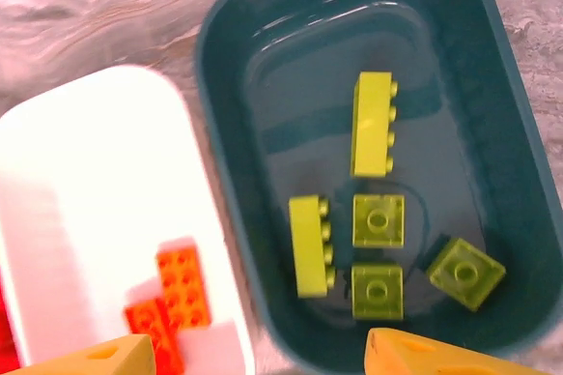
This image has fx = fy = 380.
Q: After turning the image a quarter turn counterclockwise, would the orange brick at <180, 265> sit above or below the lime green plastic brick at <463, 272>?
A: Below.
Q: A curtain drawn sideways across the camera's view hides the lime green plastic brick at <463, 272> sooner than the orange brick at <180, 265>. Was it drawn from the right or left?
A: Right.
